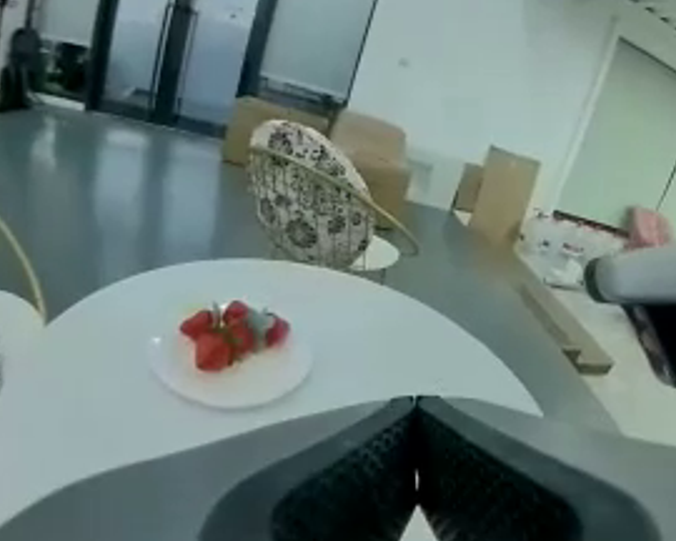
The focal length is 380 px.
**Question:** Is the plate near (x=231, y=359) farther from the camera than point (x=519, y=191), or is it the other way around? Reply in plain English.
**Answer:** point (x=519, y=191)

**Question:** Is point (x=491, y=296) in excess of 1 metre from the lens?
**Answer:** Yes

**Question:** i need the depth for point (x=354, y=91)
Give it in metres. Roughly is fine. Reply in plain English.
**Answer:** About 3.1 metres from the camera.

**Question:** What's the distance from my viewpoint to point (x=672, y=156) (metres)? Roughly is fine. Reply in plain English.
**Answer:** Its depth is about 3.4 metres.

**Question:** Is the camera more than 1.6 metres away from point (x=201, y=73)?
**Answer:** Yes

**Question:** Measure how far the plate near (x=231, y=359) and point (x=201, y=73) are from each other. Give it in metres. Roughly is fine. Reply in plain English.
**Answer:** Roughly 3.8 metres in a straight line.

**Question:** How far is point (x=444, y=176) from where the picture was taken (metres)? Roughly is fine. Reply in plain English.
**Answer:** Close to 3.4 metres.

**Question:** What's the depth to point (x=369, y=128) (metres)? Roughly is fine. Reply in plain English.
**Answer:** Looks like 2.8 metres.

